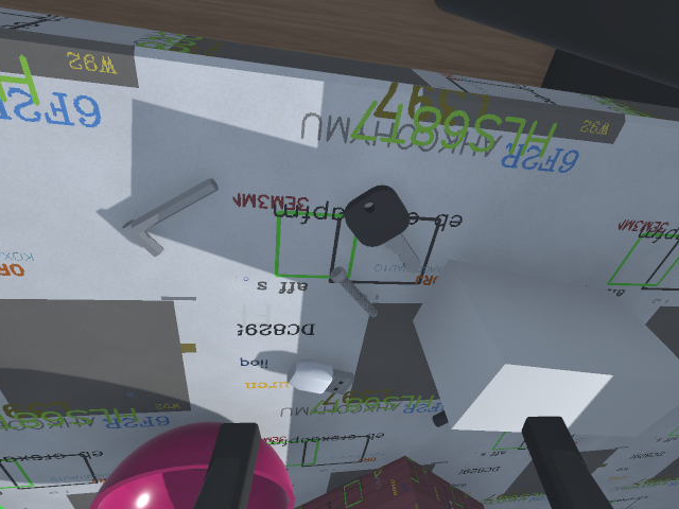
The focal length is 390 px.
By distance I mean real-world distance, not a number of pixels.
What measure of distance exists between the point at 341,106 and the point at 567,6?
1.318 feet

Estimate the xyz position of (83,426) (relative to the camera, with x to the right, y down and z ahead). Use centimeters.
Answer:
(-12.2, 8.3, 19.3)

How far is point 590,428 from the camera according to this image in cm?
14.7

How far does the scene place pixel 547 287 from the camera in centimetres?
16.1

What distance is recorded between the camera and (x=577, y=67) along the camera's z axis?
0.761 meters

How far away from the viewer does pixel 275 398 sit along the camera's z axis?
0.198 metres

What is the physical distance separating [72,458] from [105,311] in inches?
4.43

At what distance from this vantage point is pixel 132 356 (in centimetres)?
16.8

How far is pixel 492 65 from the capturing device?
0.834 metres

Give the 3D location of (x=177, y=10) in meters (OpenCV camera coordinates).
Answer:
(-0.293, -0.446, 0.725)

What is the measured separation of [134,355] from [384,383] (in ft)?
0.384

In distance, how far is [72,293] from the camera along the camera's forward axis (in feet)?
0.476

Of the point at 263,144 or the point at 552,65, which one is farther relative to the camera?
the point at 552,65

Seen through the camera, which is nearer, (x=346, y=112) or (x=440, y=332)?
(x=346, y=112)

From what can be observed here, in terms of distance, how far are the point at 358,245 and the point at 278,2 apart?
0.758 m

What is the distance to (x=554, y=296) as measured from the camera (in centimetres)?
15.7

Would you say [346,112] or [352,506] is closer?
[346,112]
